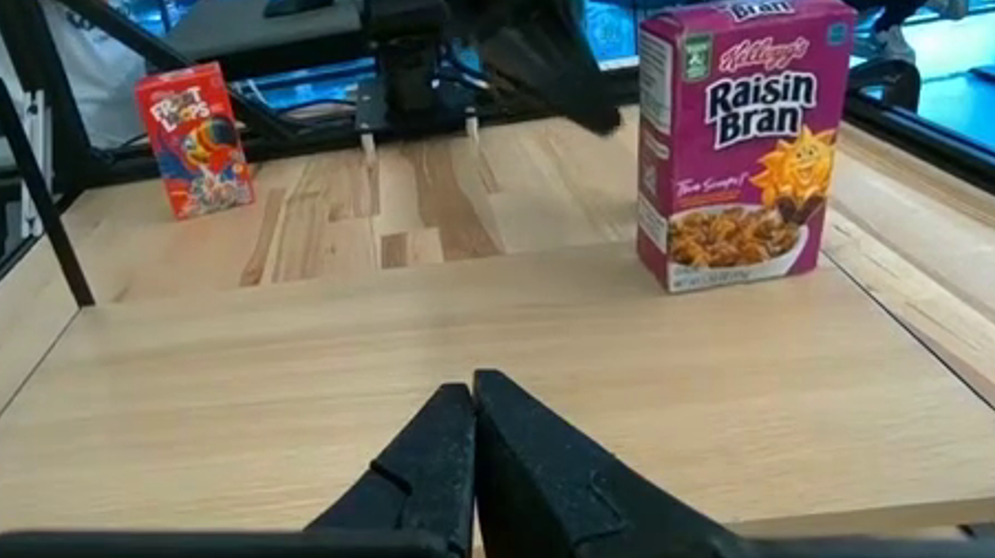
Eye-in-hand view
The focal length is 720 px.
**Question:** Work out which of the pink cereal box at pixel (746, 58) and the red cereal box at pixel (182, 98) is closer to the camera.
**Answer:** the pink cereal box

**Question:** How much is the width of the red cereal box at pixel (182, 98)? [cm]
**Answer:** 7.1 cm

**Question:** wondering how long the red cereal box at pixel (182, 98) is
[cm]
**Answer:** 12.2 cm

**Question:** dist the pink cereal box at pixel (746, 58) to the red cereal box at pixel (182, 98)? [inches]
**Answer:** 17.9 in

